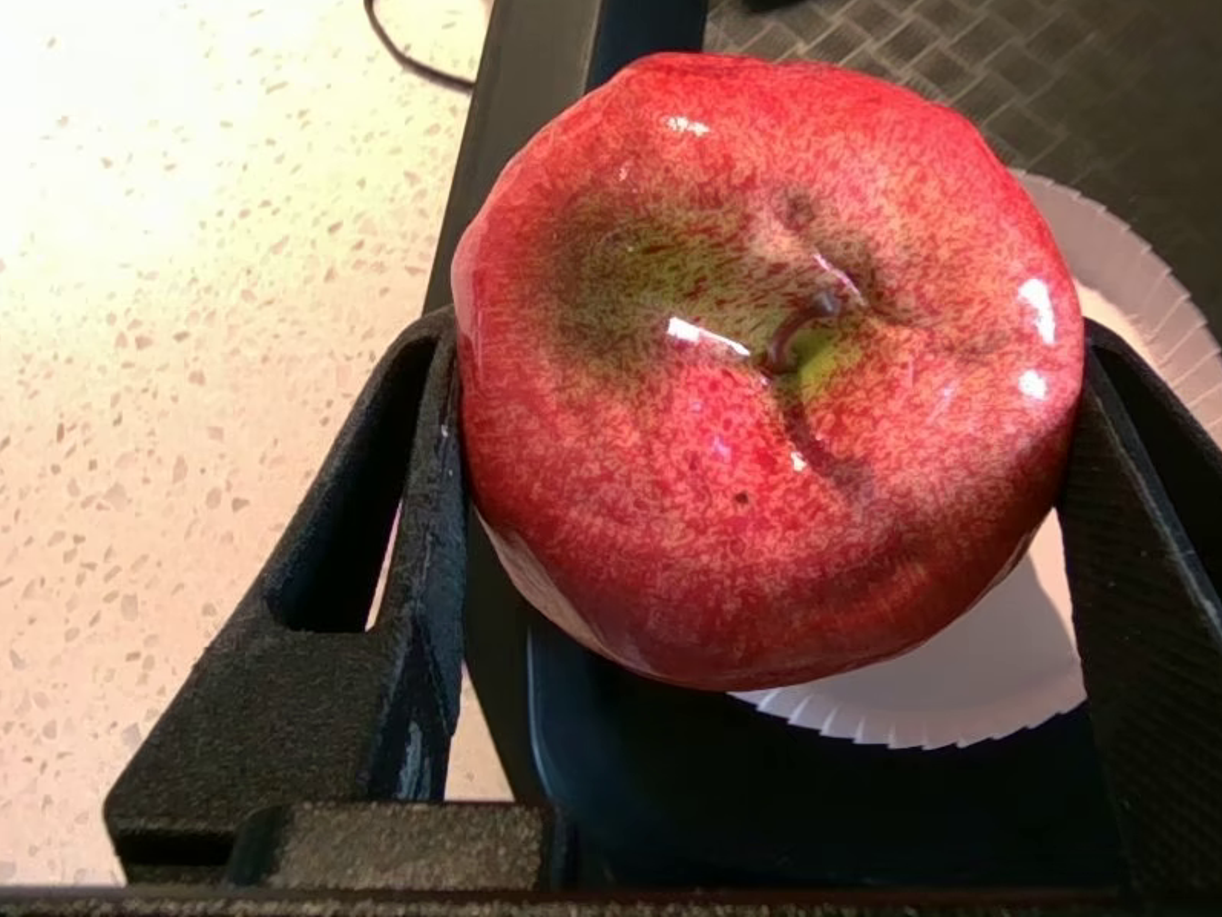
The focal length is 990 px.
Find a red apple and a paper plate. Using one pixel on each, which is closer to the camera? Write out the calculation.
Red apple: at (814, 505), depth: about 9.6 cm
Paper plate: at (991, 677), depth: about 15.1 cm
Compare the depths: 9.6 < 15.1
Closer: red apple
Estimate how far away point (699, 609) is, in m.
0.10
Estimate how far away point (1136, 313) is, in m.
0.16
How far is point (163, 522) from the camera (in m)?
0.21
